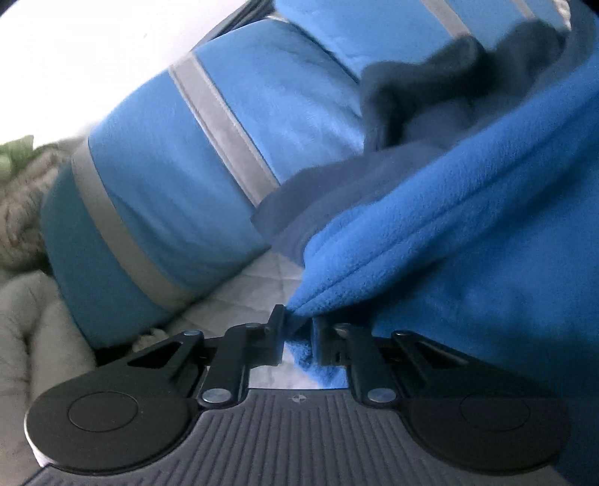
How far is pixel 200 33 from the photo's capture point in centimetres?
52.4

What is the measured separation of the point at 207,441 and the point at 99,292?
405 mm

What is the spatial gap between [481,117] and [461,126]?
37mm

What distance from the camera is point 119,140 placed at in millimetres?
318

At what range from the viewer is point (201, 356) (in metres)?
0.088

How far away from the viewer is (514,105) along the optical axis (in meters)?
0.217

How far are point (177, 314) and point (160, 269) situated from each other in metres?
0.089

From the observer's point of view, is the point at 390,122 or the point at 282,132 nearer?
the point at 390,122

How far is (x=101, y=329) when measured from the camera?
0.345 meters

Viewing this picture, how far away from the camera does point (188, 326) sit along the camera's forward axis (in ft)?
1.196

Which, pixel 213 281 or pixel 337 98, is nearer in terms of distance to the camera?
pixel 337 98

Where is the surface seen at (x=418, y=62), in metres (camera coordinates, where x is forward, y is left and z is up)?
(0.296, -0.169, 0.265)

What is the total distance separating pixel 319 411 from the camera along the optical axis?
5.6 cm

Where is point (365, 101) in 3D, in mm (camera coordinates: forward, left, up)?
(273, -76, 168)

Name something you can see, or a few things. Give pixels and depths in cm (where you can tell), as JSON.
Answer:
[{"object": "bright blue fleece garment", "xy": [468, 232]}, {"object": "white quilted bed cover", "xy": [240, 299], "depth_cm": 33.8}]

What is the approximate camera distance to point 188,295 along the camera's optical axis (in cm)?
38.3

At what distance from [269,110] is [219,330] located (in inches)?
10.93
